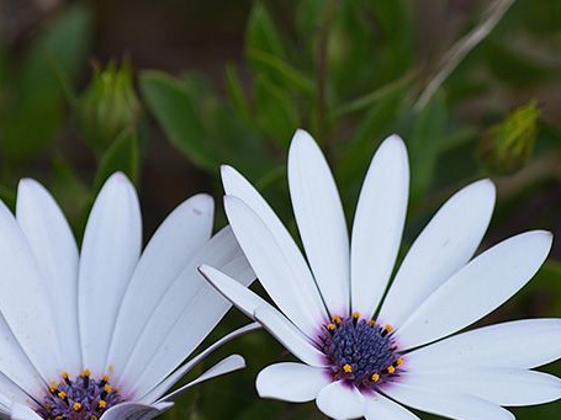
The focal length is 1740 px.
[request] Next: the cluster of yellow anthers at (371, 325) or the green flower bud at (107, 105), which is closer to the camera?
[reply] cluster of yellow anthers
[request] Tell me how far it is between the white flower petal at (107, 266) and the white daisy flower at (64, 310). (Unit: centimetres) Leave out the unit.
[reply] 0.9
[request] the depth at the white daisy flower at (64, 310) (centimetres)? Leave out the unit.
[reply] 25.4
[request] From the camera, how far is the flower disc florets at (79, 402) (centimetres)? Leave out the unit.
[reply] 24.9
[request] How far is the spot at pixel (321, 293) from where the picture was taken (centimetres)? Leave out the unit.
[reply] 25.2
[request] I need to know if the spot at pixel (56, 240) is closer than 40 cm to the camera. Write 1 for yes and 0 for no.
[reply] 1
